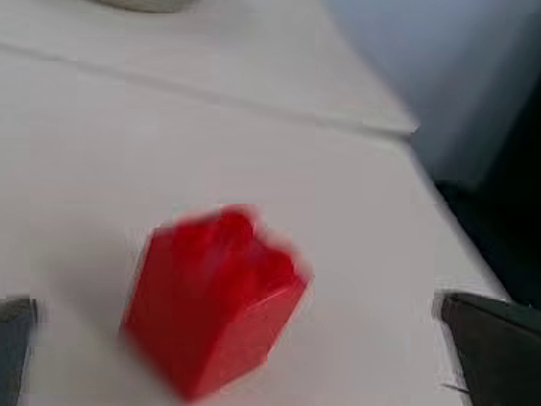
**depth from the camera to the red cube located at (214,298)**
~14.9 centimeters

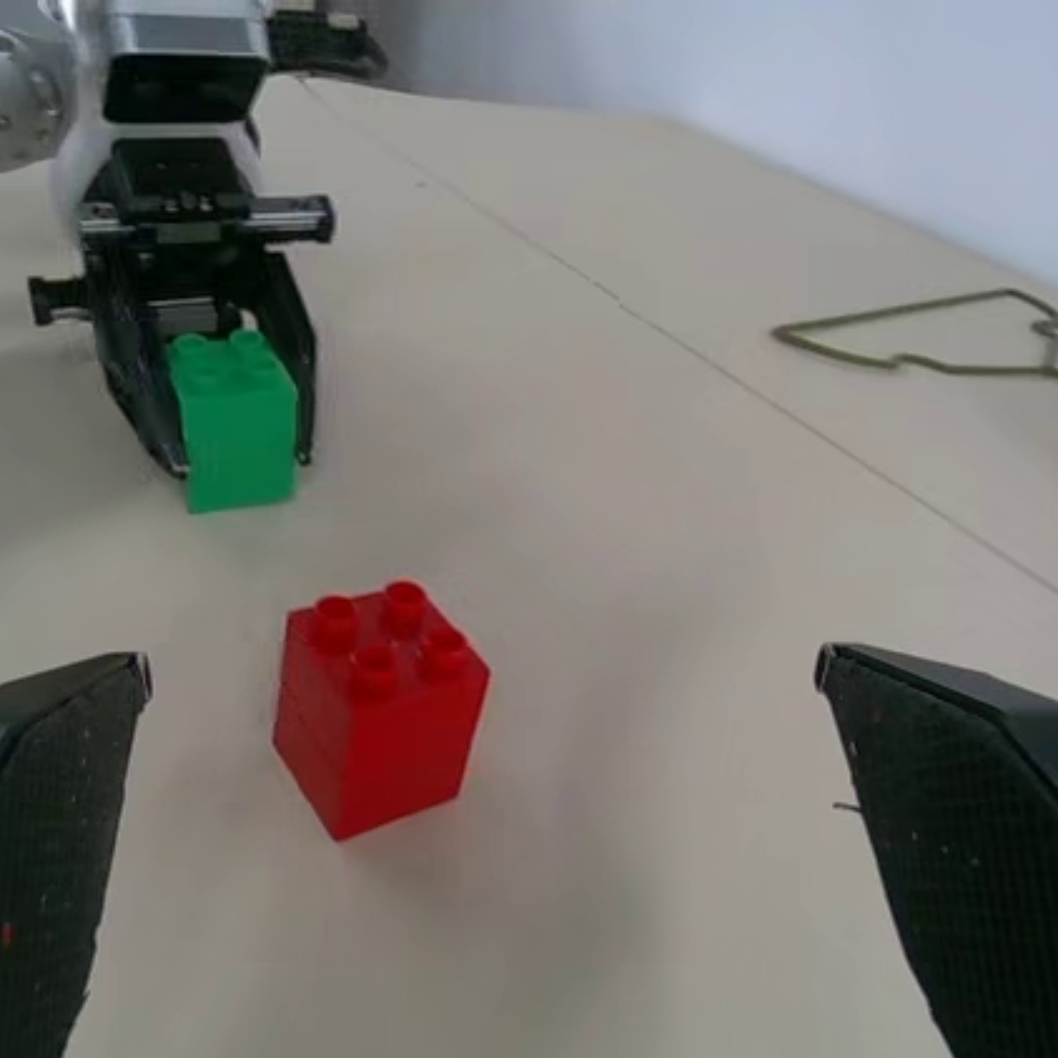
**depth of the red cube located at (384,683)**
~18.6 centimeters

